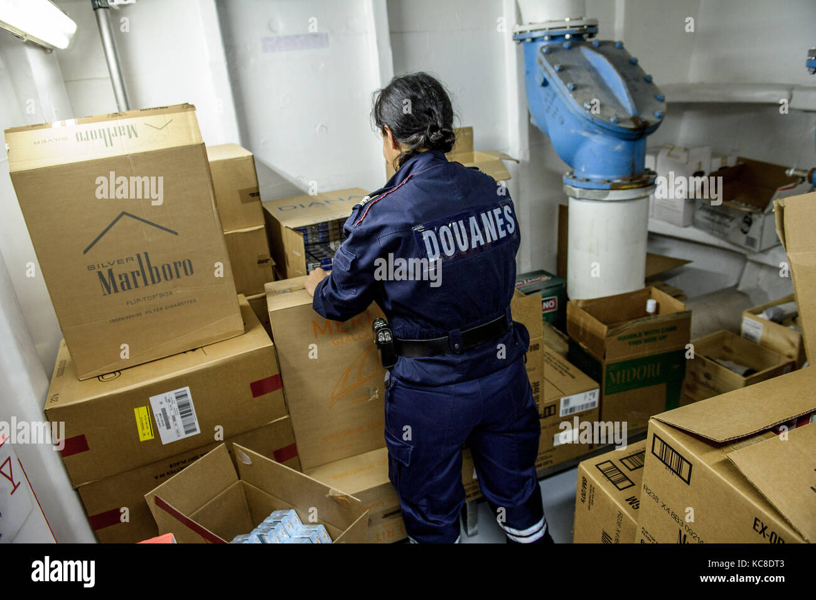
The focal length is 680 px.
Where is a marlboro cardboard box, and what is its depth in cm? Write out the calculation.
Pixel: (125, 234)
Edges: (84, 119), (170, 354)
Size in pixels = √((170 - 84)² + (354 - 119)²) = 250 px
Real size ≈ 60.0 cm
Distance from the camera = focal length × real size / size in pixels = 680 × 60.0 / 250 = 163.2 cm
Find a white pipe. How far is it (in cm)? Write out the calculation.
Pixel: (606, 247)
Edges: (590, 297), (620, 200)
Size in pixels = √((620 - 590)² + (297 - 200)²) = 102 px
Real size ≈ 37.4 cm
Distance from the camera = focal length × real size / size in pixels = 680 × 37.4 / 102 = 249.3 cm
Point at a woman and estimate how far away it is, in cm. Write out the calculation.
Pixel: (443, 321)
Edges: (400, 79), (508, 540)
Size in pixels = √((508 - 400)² + (540 - 79)²) = 473 px
Real size ≈ 115.2 cm
Distance from the camera = focal length × real size / size in pixels = 680 × 115.2 / 473 = 165.6 cm
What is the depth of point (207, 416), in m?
1.77
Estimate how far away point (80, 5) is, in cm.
218.6
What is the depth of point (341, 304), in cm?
165.1
